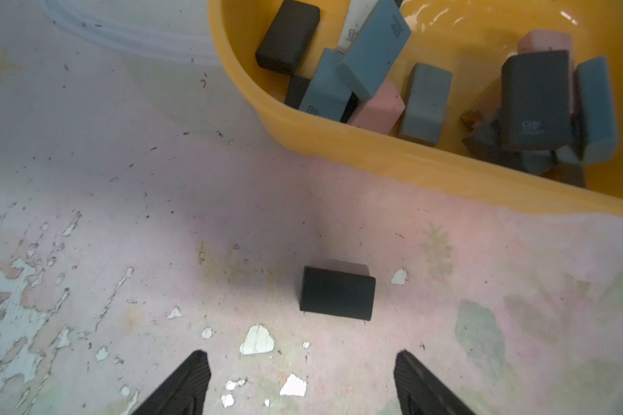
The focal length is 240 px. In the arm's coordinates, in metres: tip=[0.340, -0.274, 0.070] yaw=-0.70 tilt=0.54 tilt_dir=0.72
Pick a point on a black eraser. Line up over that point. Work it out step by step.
Black eraser: pixel (335, 299)
Spot straight below the gripper: (297, 307)
Error right in the image ≈ 0.023 m
Error up in the image ≈ 0.005 m
Image right, in the arm's axes = (cos(yaw), sin(yaw)) = (cos(-0.70), sin(-0.70)) = (0.765, -0.644)
Image up, in the arm's axes = (-sin(yaw), cos(yaw)) = (0.644, 0.765)
Move = error right * image right + error up * image up = 0.023 * (0.765, -0.644) + 0.005 * (0.644, 0.765) = (0.021, -0.011) m
New position = tip + move = (0.340, -0.274) + (0.021, -0.011) = (0.361, -0.285) m
Length of the move = sqrt(0.021^2 + (-0.011)^2) = 0.024 m
Lined up before moving (within 0.02 m)? 0.024 >= 0.02, so no
